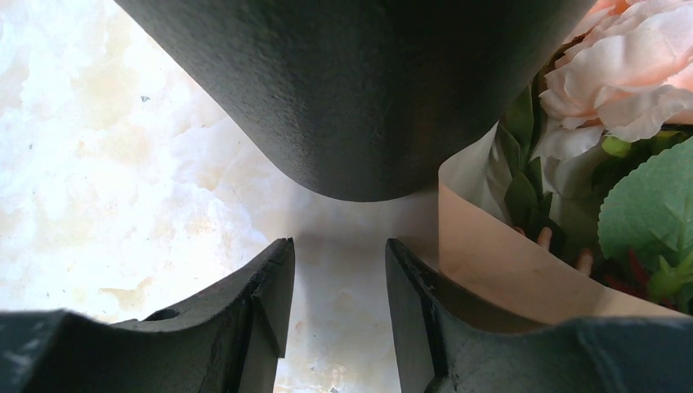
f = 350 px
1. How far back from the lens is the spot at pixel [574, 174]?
Approximately 12.9 centimetres
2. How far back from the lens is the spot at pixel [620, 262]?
Approximately 10.8 centimetres
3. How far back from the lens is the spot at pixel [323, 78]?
Approximately 5.4 centimetres
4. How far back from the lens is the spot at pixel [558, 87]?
Approximately 11.3 centimetres
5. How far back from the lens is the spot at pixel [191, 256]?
Approximately 16.2 centimetres
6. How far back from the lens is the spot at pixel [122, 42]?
Approximately 17.0 centimetres
